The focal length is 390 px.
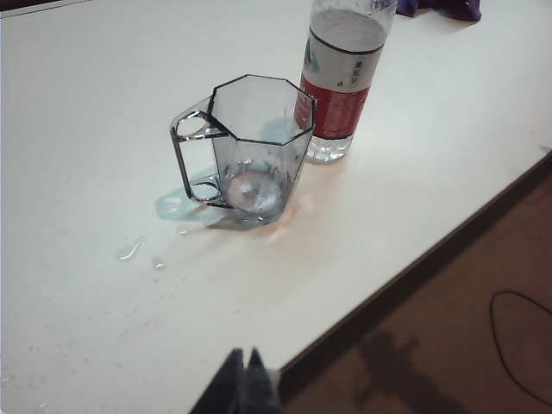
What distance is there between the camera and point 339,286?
0.320m

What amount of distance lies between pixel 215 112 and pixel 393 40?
0.397 m

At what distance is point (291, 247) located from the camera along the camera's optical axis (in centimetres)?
33.7

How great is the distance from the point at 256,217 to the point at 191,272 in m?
0.072

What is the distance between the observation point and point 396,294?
0.860 meters

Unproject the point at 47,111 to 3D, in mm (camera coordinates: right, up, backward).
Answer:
(-243, 99, -404)

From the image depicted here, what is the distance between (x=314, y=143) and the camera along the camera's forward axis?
15.38 inches

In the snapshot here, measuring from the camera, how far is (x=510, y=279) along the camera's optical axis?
994 millimetres

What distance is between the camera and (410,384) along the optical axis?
810 millimetres

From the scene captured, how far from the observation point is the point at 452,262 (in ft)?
3.047

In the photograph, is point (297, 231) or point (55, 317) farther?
point (297, 231)

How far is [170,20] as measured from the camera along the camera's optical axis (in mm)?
539

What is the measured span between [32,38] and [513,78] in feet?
2.074

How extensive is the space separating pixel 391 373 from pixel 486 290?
13.54 inches

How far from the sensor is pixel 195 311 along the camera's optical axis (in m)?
0.293

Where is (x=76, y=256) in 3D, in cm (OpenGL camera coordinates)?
(-16.3, -3.8, -31.0)

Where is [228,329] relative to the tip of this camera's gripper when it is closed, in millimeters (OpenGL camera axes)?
(-31, -52, -193)

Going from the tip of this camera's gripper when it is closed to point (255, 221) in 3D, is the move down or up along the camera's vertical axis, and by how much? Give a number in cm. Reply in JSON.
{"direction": "up", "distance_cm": 2.6}

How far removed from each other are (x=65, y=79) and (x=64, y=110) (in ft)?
0.175

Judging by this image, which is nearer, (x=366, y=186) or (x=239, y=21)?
(x=366, y=186)

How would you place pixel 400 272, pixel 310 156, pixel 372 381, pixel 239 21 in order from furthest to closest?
pixel 372 381, pixel 239 21, pixel 310 156, pixel 400 272

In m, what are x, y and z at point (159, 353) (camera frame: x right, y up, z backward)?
(-0.086, -0.101, -0.272)

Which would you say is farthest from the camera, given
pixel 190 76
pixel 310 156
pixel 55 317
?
pixel 190 76

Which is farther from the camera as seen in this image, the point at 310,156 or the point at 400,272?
the point at 310,156

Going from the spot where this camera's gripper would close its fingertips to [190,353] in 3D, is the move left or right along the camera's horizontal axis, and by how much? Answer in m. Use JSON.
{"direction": "left", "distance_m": 0.056}

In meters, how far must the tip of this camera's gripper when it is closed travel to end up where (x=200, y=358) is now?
0.197

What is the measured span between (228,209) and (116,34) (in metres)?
0.314
